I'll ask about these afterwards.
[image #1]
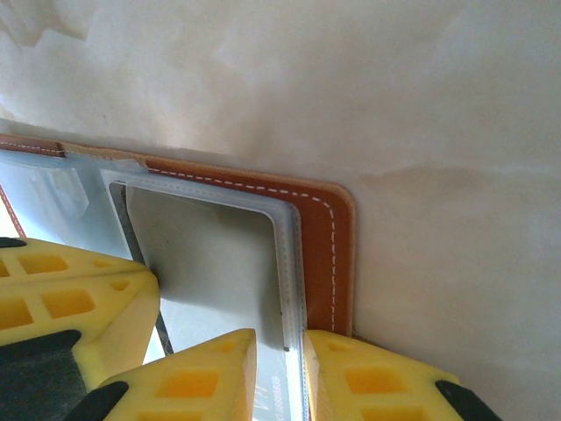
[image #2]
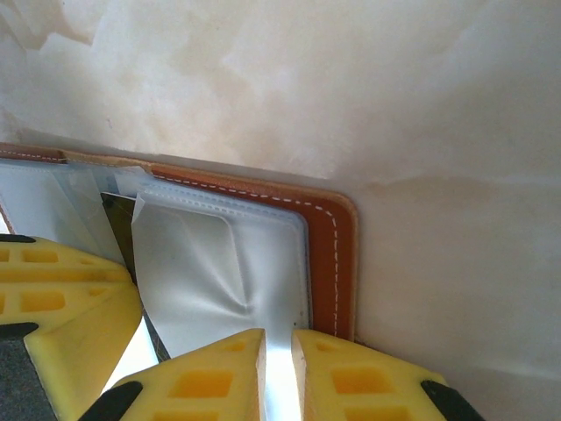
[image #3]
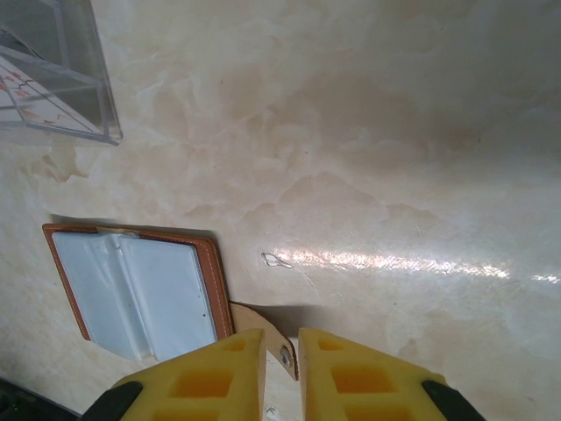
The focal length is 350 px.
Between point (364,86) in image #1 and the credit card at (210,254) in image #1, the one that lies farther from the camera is the credit card at (210,254) in image #1.
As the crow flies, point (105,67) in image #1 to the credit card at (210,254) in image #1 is 2.2 inches.
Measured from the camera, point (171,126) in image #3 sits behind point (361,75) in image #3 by 1.9 inches.
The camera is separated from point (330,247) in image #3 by 6.1 inches.
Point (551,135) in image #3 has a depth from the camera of 4.1 inches.
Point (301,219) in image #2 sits 3.0 inches from the camera.
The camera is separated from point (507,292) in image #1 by 2.5 inches.
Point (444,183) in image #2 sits 2.3 inches from the camera.
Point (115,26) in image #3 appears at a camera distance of 6.5 inches.
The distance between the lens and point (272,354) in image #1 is 3.9 inches.
